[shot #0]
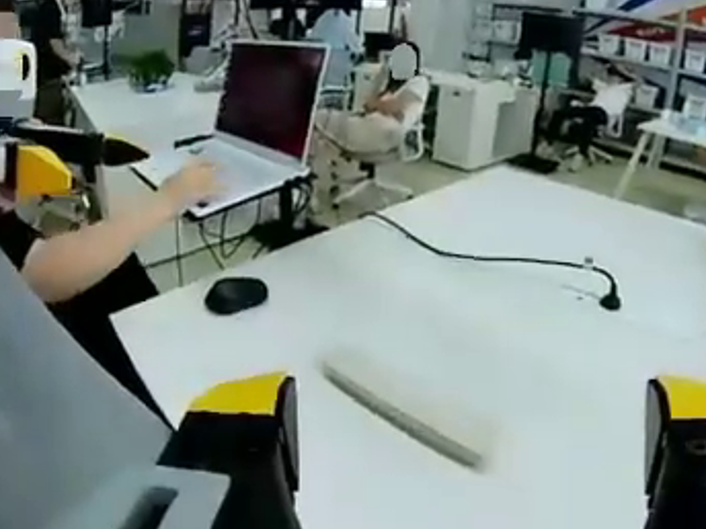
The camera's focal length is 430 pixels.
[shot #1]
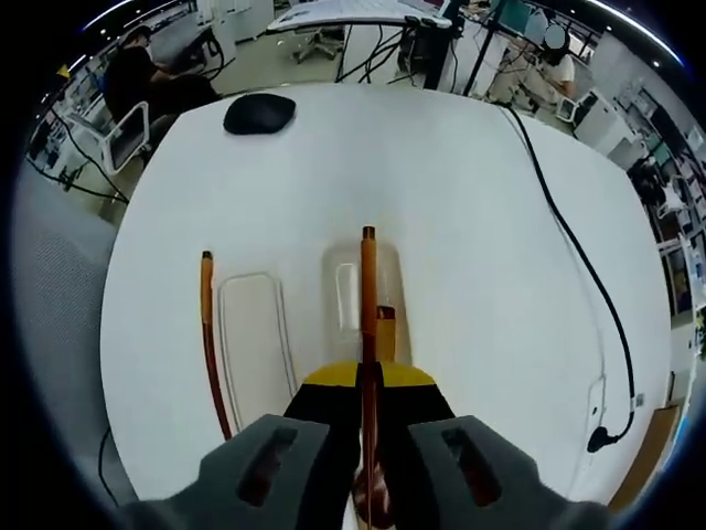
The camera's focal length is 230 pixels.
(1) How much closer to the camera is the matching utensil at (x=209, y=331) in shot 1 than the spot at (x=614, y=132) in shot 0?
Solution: 4.20m.
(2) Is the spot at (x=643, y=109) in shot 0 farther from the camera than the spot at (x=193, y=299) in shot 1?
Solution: Yes.
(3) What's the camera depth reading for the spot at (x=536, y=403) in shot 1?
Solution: Approx. 0.13m.
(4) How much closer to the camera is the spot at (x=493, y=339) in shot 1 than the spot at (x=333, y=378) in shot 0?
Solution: 0.37m.
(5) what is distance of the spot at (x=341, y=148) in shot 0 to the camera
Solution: Approx. 2.61m.
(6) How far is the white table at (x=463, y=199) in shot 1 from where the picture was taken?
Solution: Approx. 0.21m.
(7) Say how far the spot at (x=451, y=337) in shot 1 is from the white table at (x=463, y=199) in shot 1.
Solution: Approx. 0.13m.
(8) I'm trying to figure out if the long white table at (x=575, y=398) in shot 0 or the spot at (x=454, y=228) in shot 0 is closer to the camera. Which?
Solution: The long white table at (x=575, y=398) in shot 0.
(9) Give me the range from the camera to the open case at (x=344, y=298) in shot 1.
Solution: Approx. 0.16m.
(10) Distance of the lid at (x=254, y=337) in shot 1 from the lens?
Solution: Approx. 0.15m.
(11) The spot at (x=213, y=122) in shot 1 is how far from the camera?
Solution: Approx. 0.24m.
